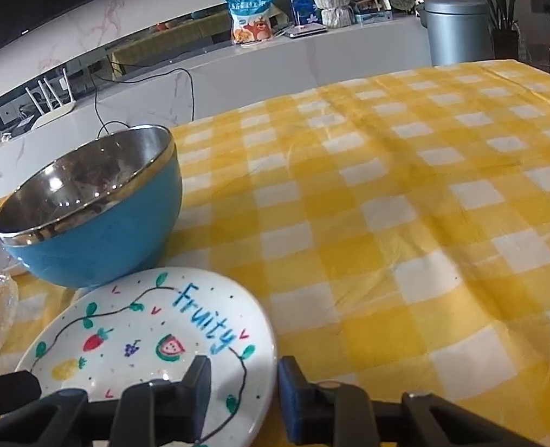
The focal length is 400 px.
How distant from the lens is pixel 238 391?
0.152m

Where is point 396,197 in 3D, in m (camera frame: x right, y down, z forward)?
(0.078, -0.018, 0.252)

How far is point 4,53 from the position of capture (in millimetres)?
1367

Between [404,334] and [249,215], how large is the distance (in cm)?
13.9

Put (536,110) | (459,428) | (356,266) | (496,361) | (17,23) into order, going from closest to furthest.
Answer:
(459,428) → (496,361) → (356,266) → (536,110) → (17,23)

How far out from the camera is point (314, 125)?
0.375m

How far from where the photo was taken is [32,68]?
4.735 ft

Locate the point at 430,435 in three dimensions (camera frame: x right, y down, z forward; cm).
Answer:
(3.0, 3.9, 6.5)

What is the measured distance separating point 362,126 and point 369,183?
3.97 inches

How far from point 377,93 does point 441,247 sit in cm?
26.4

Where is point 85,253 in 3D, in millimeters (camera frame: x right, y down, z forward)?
(-98, 14, 195)

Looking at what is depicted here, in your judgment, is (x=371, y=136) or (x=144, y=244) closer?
(x=144, y=244)

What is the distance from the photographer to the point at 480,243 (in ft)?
0.664

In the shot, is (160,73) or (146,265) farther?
(160,73)

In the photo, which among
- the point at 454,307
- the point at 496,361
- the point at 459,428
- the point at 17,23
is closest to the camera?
the point at 459,428

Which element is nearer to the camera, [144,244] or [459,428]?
[459,428]

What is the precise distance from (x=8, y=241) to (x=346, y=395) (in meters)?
0.193

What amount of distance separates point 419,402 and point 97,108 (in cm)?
152.7

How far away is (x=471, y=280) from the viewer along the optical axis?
181 mm

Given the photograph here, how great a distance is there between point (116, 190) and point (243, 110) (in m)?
0.304

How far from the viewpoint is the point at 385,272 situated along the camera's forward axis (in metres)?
0.201

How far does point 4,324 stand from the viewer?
22.9cm

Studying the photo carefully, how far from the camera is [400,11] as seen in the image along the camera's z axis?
4.741ft
